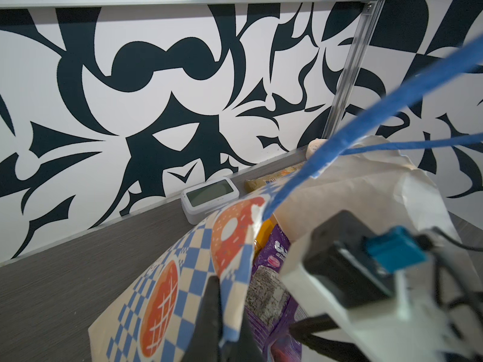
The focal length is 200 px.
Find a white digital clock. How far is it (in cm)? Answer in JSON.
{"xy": [205, 196], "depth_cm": 48.6}
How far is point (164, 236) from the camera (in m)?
0.46
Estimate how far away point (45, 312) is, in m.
0.34
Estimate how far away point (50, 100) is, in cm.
34.9
